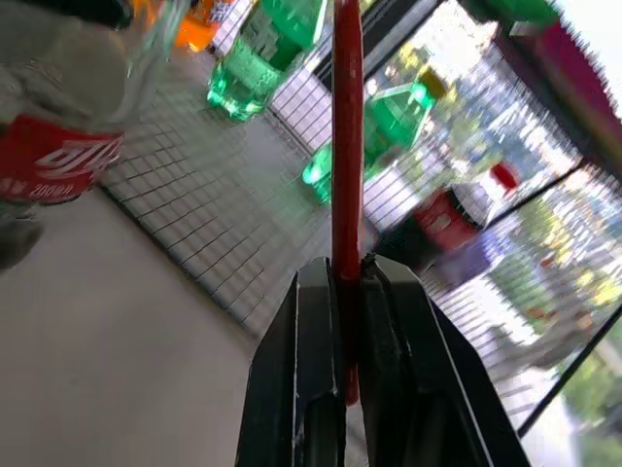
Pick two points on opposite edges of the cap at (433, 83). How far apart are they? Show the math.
Actual span ≈ 2.7 cm
Edge pixels: (422, 72), (444, 94)
Apparent span = √((444 - 422)² + (94 - 72)²) = 31 px
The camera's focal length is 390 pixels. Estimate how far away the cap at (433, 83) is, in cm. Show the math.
Distance = focal length · actual span / apparent span = 390 · 2.7 / 31 = 34.0 cm
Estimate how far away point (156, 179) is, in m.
0.255
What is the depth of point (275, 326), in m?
0.071
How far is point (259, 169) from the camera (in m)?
0.369
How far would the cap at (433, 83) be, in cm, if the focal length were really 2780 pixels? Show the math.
Distance = focal length · actual span / apparent span = 2780 · 2.7 / 31 = 242.1 cm
